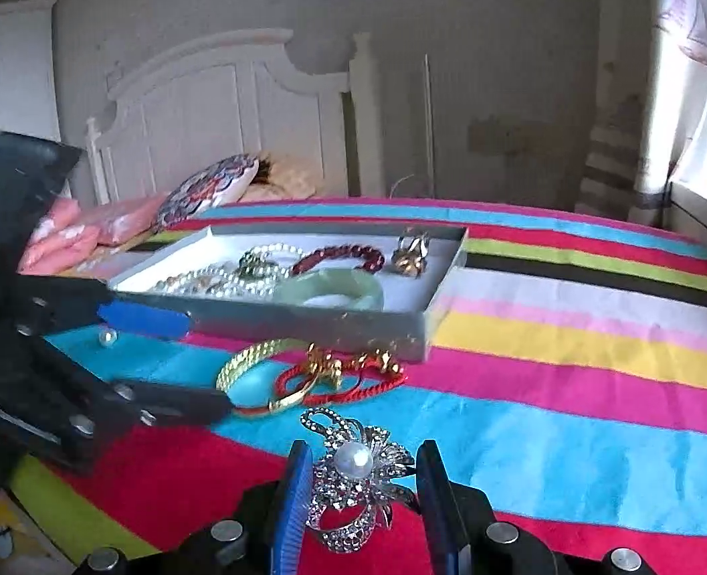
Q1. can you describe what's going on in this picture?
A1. black gripper jaws are around a sparkly piece of jewelry above a bed with a colorful striped cover. behind it there's an open shallow box holding bracelets and other jewelry, with a few more pieces lying on the cover. pillows and a curtain by a window can be seen further back.

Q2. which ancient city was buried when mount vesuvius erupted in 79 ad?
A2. pompeii

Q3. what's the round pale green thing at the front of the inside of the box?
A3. it's a pale green bangle.

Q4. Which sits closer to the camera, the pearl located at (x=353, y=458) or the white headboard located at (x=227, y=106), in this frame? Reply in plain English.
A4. Closer: the pearl

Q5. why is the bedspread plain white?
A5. it isn't plain white, it has stripes in lots of bright colors.

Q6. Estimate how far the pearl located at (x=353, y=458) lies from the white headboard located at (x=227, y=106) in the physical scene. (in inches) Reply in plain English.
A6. ~61.1 in

